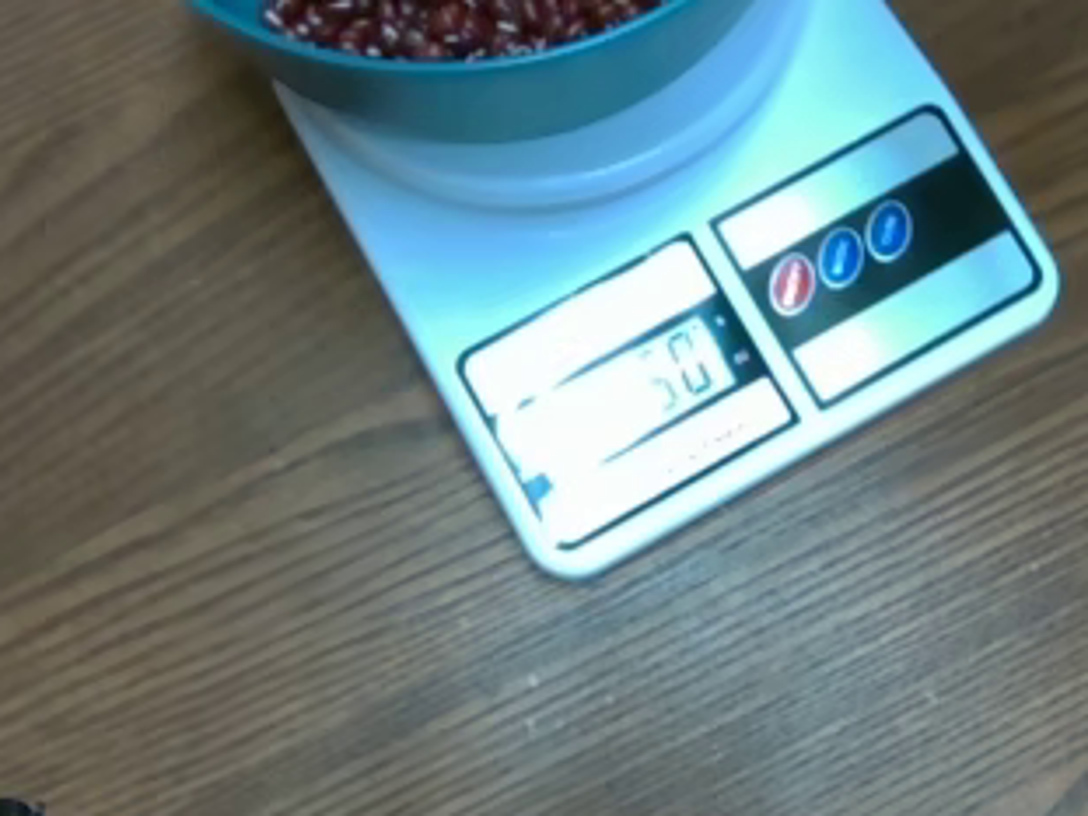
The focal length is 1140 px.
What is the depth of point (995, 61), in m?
0.319
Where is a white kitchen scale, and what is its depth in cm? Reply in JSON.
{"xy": [687, 281], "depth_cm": 28.4}
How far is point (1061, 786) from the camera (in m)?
0.272
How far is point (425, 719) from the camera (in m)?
0.281
